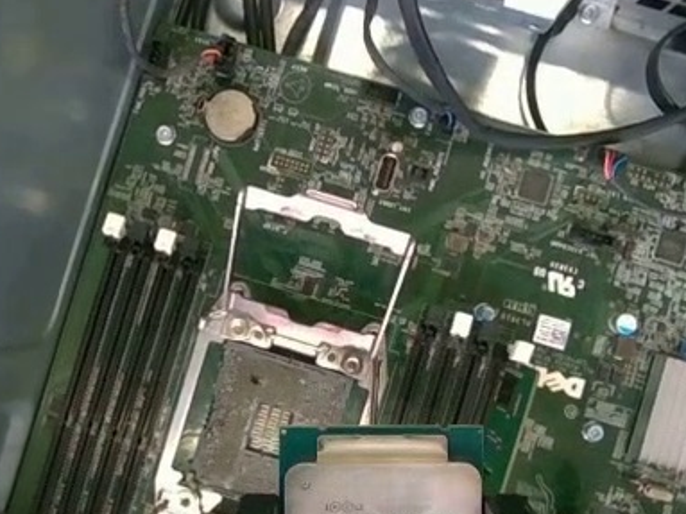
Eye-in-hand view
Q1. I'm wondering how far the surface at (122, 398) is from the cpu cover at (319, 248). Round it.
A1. 10 cm

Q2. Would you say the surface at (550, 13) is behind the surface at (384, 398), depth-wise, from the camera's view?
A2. nope

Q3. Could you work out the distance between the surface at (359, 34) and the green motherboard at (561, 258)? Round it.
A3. 12 cm

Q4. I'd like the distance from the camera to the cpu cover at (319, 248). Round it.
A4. 28 cm

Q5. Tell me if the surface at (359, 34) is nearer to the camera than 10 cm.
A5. nope

